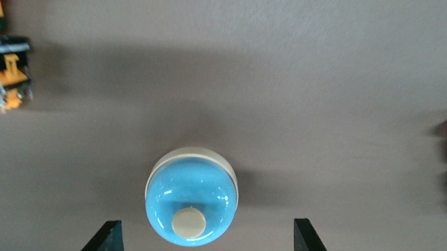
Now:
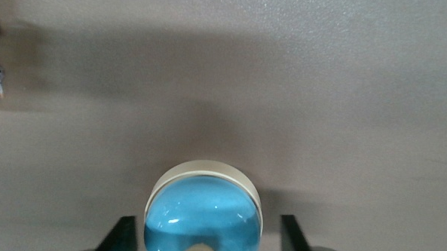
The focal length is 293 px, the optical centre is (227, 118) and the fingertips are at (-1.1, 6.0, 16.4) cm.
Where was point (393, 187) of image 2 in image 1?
[338, 164]
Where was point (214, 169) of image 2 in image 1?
[200, 152]
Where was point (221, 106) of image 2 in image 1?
[204, 104]
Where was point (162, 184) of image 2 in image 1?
[159, 165]
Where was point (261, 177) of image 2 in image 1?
[236, 159]
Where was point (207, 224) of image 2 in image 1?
[195, 194]
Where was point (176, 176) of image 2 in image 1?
[170, 159]
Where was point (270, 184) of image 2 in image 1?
[244, 164]
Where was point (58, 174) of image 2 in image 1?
[75, 161]
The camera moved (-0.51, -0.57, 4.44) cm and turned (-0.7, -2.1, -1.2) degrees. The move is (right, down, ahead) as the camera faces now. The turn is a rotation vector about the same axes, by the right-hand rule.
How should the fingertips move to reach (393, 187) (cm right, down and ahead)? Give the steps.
Same point in image 1: (338, 164)
Lens distortion: small
Corrected for the turn = (338, 164) rotated by (0.7, 2.1, 1.2) degrees = (349, 163)
Disparity in x = 349 - 393 = -44 px
Pixels from centre = 349 - 227 = 122 px
Depth = (focal length · move right - pixels from centre · move ahead) / disparity = (293 · (-0.51) - 122 · 4.44) / (-44) = (-149.43 - 541.68) / (-44) = -691.11 / (-44) = 15.7 cm
Right of the camera = (x - centre x) · depth / focal length = (393 - 227) · 15.7 / 293 = 8.9 cm
Down from the camera = (y - centre y) · depth / focal length = (187 - 118) · 15.7 / 293 = 3.7 cm
From the fingertips = (right, down, depth) - fingertips = (8.9, 3.7, 15.7) - (-1.1, 6.0, 16.4) = (10.0, -2.3, -0.7) cm
Between the fingers? no
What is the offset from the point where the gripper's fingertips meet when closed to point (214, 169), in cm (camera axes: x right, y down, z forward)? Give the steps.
Same point in image 1: (200, 152)
Lens distortion: small
Corrected for the turn = (200, 152) rotated by (0.7, 2.1, 1.2) degrees = (210, 148)
Disparity in y = 148 - 169 = -21 px
Pixels from centre = 148 - 118 = 30 px
Depth = (focal length · move down - pixels from centre · move ahead) / disparity = (293 · (-0.57) - 30 · 4.44) / (-21) = (-167.01 - 133.2) / (-21) = -300.21 / (-21) = 14.3 cm
Right of the camera = (x - centre x) · depth / focal length = (214 - 227) · 14.3 / 293 = -0.6 cm
Down from the camera = (y - centre y) · depth / focal length = (169 - 118) · 14.3 / 293 = 2.5 cm
From the fingertips = (right, down, depth) - fingertips = (-0.6, 2.5, 14.3) - (-1.1, 6.0, 16.4) = (0.5, -3.5, -2.1) cm
Between the fingers? no
